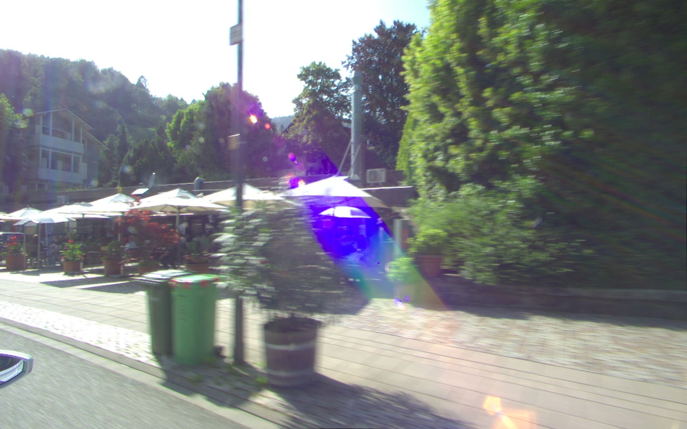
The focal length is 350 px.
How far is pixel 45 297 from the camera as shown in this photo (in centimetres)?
739

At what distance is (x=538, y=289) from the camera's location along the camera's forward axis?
6119mm

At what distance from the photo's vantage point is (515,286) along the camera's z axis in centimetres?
629

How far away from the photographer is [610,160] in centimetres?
614

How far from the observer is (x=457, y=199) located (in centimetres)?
994

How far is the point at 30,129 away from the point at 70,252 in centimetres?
2989

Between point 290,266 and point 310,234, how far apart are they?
1.10 feet

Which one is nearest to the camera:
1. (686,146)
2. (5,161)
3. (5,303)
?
(686,146)

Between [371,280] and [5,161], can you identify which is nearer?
[371,280]

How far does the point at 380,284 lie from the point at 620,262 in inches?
203

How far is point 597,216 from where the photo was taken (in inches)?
256

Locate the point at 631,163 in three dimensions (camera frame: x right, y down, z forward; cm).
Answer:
(494, -95, 603)

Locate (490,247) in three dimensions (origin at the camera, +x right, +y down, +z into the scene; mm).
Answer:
(2793, 496, 6710)

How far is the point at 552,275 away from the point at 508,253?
783 mm

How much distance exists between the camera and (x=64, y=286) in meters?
8.99

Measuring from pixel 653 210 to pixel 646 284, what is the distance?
123cm

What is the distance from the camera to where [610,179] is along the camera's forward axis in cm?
614

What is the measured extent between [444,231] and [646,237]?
3.65 metres

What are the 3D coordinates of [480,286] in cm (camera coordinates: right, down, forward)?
(251, 115, 648)

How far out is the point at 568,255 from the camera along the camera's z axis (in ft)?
20.6

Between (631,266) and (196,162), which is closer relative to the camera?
(631,266)

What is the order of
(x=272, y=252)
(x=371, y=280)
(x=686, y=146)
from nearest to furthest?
(x=272, y=252) → (x=686, y=146) → (x=371, y=280)

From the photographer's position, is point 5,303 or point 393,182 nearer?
point 5,303
